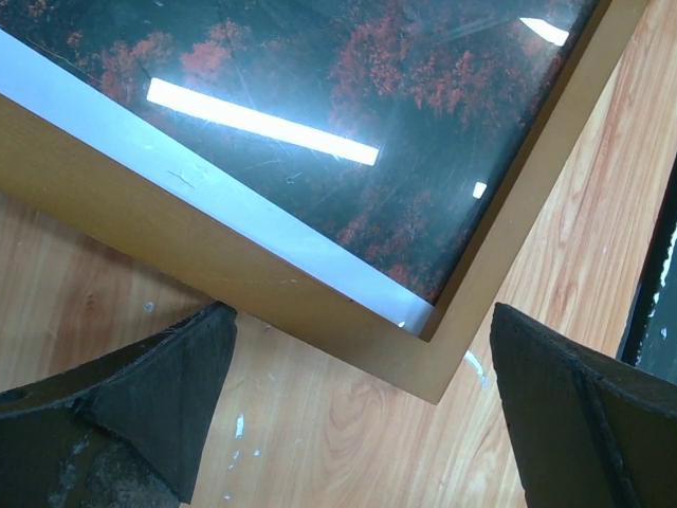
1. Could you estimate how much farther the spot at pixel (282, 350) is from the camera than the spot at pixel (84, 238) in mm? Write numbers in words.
thirty-two millimetres
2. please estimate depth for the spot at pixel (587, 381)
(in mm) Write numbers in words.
eighty-three millimetres
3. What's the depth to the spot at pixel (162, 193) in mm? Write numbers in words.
one hundred thirty-two millimetres
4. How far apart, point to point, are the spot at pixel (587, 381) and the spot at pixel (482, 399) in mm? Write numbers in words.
one hundred forty-one millimetres
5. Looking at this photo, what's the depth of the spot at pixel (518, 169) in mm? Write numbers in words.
one hundred eighty-six millimetres
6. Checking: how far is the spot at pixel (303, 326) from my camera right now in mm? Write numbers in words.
one hundred fifty-four millimetres
